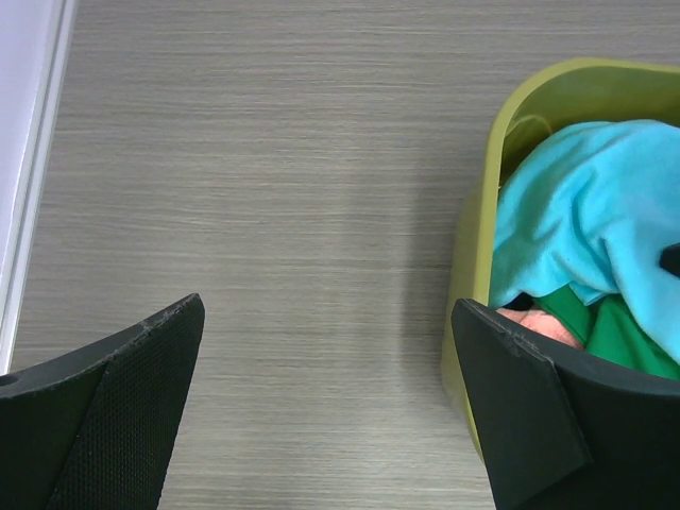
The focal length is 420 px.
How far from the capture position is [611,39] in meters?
0.443

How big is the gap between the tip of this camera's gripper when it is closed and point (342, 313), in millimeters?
245

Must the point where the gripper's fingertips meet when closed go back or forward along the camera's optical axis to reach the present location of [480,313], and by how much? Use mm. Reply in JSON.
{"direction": "back", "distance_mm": 21}

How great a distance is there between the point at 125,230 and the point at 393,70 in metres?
0.321

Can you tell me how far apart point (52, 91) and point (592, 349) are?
563 millimetres

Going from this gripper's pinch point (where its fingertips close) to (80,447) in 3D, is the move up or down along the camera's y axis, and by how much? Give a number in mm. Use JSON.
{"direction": "down", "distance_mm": 17}

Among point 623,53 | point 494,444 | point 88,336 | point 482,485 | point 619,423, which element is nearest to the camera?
point 619,423

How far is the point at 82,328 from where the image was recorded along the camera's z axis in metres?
0.394

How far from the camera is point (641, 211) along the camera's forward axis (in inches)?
10.28

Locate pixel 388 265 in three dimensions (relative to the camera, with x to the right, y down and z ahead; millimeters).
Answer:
(45, 7, 400)

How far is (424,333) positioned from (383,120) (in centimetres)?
21.9

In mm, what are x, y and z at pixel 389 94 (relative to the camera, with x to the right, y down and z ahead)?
(51, -171, 437)

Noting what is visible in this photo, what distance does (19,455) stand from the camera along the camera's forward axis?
0.062 meters

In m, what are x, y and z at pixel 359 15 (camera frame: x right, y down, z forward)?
(0.021, -0.267, 0.457)

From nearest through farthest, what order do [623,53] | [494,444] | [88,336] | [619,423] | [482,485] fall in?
[619,423]
[494,444]
[482,485]
[88,336]
[623,53]

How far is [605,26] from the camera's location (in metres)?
0.447

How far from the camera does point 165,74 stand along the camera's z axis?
44.8 cm

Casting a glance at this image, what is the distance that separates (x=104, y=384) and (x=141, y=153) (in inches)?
15.82

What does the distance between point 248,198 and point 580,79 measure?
0.295m

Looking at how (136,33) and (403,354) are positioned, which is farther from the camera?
(136,33)

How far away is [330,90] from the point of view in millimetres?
439

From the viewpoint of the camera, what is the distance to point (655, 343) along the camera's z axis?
0.265 m

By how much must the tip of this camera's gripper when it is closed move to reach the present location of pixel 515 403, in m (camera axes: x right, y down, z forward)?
(0.046, 0.018, -0.047)

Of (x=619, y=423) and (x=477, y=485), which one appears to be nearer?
(x=619, y=423)

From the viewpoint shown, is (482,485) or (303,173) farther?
(303,173)

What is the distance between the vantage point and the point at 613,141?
0.883 ft

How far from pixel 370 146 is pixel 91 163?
28.9 centimetres
